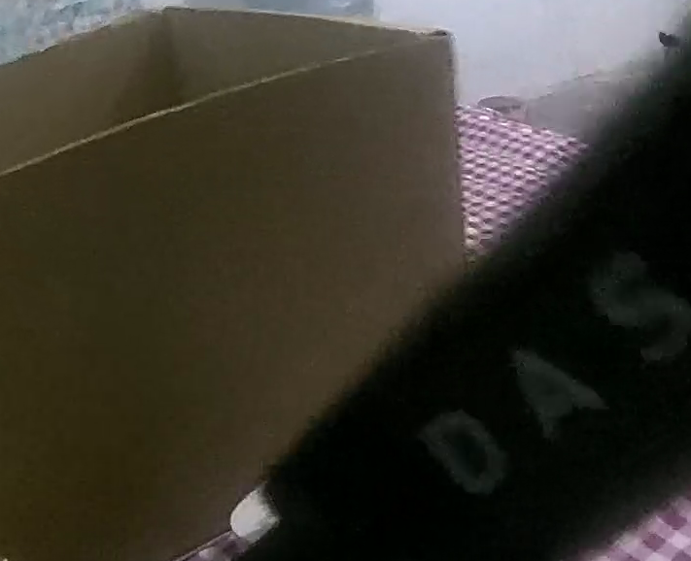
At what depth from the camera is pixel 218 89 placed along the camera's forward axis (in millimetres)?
314

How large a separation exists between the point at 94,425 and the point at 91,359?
0.017 m

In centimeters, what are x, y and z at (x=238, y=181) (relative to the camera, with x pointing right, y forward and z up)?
(-2.4, 16.2, 2.3)

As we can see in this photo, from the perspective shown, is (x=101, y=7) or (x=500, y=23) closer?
(x=101, y=7)

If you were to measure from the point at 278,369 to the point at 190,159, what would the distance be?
6.0 cm

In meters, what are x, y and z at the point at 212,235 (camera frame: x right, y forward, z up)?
(-0.030, 0.162, 0.011)

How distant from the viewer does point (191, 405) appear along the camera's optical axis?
174 millimetres

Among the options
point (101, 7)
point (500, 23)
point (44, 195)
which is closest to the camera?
point (44, 195)

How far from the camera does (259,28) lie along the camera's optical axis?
26.7 centimetres

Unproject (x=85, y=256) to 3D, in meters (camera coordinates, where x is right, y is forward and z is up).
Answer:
(-0.055, 0.147, 0.006)

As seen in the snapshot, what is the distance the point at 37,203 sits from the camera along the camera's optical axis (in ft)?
0.449

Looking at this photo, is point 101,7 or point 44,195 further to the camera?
point 101,7

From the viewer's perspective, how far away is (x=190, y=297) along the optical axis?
16.4 cm

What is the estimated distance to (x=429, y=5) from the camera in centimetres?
183.3

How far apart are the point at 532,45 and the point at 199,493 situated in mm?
2149

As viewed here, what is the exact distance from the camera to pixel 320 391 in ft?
0.637

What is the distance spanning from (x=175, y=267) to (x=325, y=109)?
0.163 feet

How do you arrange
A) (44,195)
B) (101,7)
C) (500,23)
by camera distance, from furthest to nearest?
(500,23) → (101,7) → (44,195)

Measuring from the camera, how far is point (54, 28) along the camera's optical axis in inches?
51.93

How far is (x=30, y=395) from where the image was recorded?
14.9cm

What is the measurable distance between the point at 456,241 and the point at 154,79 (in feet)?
0.691

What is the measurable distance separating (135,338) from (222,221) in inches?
1.28
